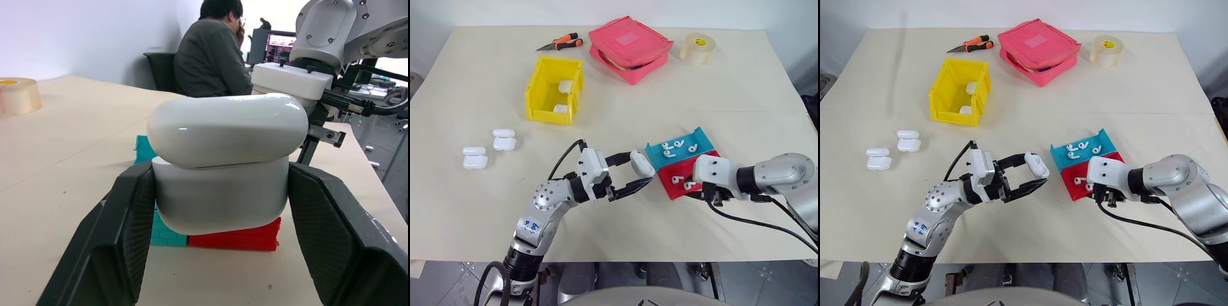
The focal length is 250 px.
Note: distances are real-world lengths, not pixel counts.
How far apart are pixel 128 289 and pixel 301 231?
0.057 m

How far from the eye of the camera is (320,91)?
18.1cm

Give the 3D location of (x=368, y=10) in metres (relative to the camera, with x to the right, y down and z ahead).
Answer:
(0.135, -0.117, 0.200)

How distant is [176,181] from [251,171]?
26 mm

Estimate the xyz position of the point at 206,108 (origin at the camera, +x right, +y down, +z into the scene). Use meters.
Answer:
(0.001, -0.014, 0.079)

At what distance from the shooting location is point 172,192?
8.8 centimetres

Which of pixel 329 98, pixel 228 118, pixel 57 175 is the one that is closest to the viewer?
pixel 228 118

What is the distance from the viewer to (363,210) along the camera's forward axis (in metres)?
0.064

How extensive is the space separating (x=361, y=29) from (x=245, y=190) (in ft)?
0.644

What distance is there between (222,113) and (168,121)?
0.017 meters

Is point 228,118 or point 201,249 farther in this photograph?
point 201,249

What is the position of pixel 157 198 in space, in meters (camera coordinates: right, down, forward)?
(-0.016, 0.016, 0.093)

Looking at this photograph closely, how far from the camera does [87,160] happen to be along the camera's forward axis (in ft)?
1.074

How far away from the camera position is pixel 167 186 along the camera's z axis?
8.8 centimetres

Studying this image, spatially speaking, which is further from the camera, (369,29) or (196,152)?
(369,29)

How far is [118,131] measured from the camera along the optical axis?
1.399 feet

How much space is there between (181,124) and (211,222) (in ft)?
0.121

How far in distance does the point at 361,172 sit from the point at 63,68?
804 millimetres

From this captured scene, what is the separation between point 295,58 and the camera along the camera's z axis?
216mm

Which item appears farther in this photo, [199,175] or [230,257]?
[230,257]

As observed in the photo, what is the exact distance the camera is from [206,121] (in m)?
0.077

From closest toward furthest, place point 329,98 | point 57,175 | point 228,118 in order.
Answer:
1. point 228,118
2. point 329,98
3. point 57,175

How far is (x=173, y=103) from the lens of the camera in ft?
0.271
